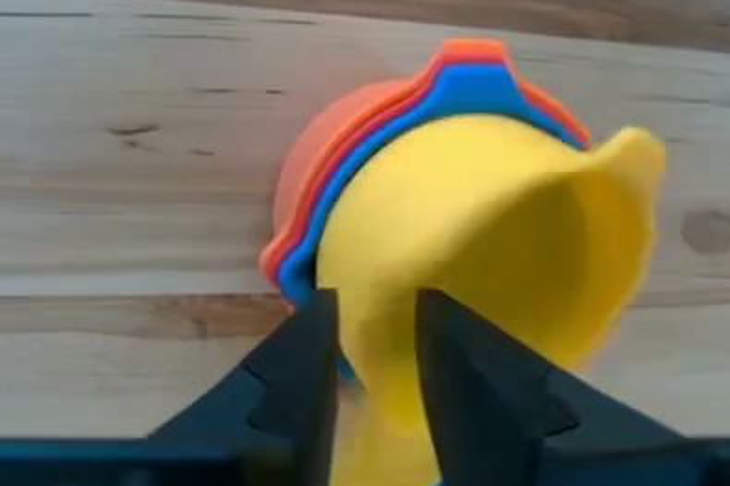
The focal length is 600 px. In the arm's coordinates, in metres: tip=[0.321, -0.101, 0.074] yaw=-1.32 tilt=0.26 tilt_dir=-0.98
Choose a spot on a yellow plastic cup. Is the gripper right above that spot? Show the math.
Yellow plastic cup: at (486, 215)
Spot straight below the gripper: (375, 306)
Offset right in the image ≈ 0.018 m
Offset up in the image ≈ 0.019 m
Image right, in the arm's axes = (cos(yaw), sin(yaw)) = (cos(-1.32), sin(-1.32)) = (0.248, -0.969)
Image up, in the arm's axes = (-sin(yaw), cos(yaw)) = (0.969, 0.248)
Move = offset right * image right + offset up * image up = 0.018 * (0.248, -0.969) + 0.019 * (0.969, 0.248) = (0.023, -0.013) m
Goal = tip + move = (0.321, -0.101) + (0.023, -0.013) = (0.344, -0.114) m
Distance to move = sqrt(0.023^2 + (-0.013)^2) = 0.026 m
Lined up (within 0.02 m)? 0.026 >= 0.02, so no
